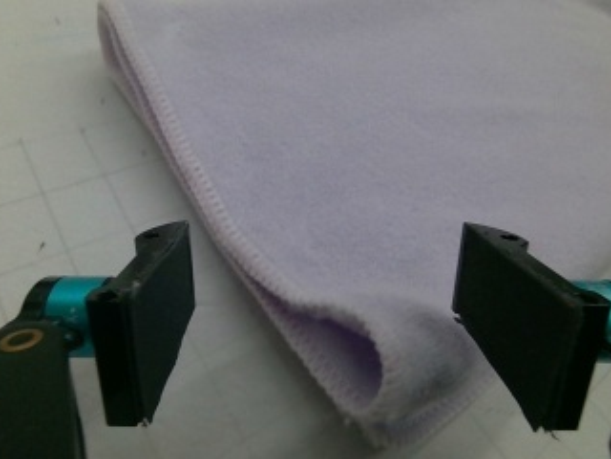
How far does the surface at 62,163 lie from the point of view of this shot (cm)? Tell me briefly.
The surface at 62,163 appears at a camera distance of 13.6 cm.
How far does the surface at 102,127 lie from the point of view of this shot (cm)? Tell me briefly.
The surface at 102,127 appears at a camera distance of 14.9 cm.
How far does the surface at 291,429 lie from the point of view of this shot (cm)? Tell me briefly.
The surface at 291,429 appears at a camera distance of 10.8 cm.
